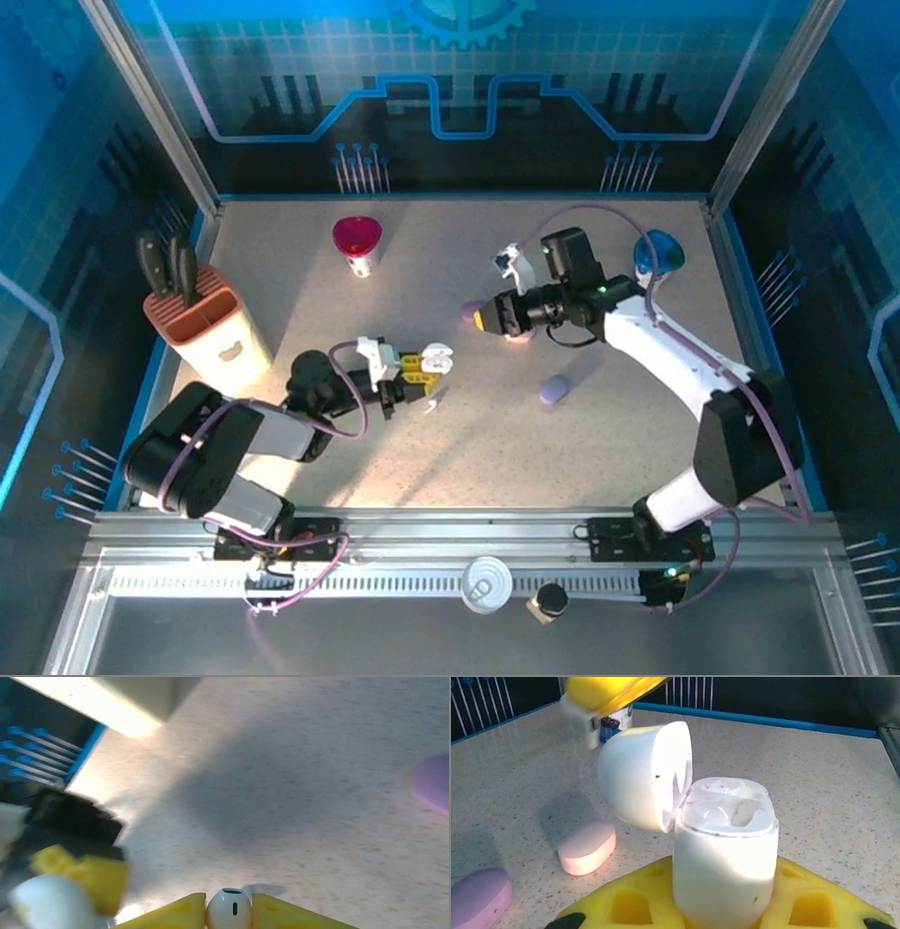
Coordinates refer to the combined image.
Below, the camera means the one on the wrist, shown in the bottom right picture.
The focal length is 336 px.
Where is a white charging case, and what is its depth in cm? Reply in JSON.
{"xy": [725, 847], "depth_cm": 5.6}
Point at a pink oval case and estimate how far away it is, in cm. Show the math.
Pixel: (587, 847)
Opposite edges: (575, 831), (601, 863)
Span in pixels = √((601 - 575)² + (863 - 831)²) = 41 px
Physical span ≈ 4.0 cm
Depth = focal length · physical span / span in pixels = 336 · 4.0 / 41 = 32.8 cm
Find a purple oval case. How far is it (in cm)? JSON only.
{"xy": [472, 906], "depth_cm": 24.2}
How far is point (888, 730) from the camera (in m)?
0.682
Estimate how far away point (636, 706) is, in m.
0.790
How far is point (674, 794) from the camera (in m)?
0.066
